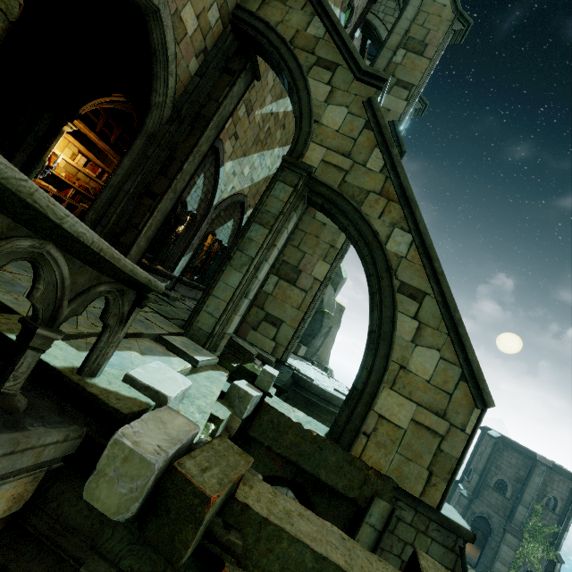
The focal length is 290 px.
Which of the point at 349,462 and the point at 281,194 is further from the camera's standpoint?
the point at 281,194

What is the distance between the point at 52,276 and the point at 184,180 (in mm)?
6530

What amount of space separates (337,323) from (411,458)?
14.6m

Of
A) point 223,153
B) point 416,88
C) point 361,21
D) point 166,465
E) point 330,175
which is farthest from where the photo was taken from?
point 361,21

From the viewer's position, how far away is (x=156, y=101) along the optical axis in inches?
269

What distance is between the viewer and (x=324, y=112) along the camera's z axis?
22.6 ft

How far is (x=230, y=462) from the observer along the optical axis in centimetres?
228

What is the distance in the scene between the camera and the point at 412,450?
18.5ft

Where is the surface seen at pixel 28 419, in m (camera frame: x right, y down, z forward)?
(-1.62, 0.84, 1.79)

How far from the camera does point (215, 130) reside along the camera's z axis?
7652 mm

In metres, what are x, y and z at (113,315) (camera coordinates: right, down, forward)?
(-1.45, 0.25, 2.40)

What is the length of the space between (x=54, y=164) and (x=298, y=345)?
12594 mm

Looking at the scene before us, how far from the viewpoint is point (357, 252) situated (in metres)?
6.84

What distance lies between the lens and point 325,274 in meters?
10.5

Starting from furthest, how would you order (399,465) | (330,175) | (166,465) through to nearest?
(330,175)
(399,465)
(166,465)

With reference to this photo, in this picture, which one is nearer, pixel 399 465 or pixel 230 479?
pixel 230 479

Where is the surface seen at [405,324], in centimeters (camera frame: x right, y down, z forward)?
(251, 82, 601)

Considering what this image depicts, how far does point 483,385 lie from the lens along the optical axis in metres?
5.62

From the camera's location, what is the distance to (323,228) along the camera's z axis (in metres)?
10.8

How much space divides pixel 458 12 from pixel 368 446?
54.4 ft

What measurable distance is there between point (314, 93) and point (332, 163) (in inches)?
75.3

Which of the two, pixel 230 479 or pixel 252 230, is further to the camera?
pixel 252 230

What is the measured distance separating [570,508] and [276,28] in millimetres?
34433
